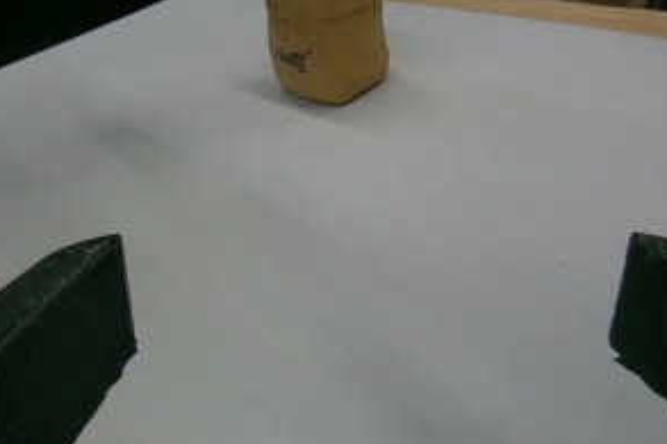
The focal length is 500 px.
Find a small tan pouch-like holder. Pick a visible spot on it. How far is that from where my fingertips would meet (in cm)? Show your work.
Where the fingertips would meet: at (363, 247), depth ≈ 11.2 cm
Small tan pouch-like holder: at (326, 35), depth ≈ 30.5 cm
Forward = object depth − fingertip depth = 30.5 − 11.2 = 19.3 cm
Right of the fingertips ≈ -0.8 cm
Down from the fingertips ≈ -11.9 cm
Total distance = √(forward² + right² + down²) = √(19.3² + (-0.8)² + (-11.9)²) = 22.7 cm
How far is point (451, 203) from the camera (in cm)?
23.8
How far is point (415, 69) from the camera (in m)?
0.35
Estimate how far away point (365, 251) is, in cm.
22.4
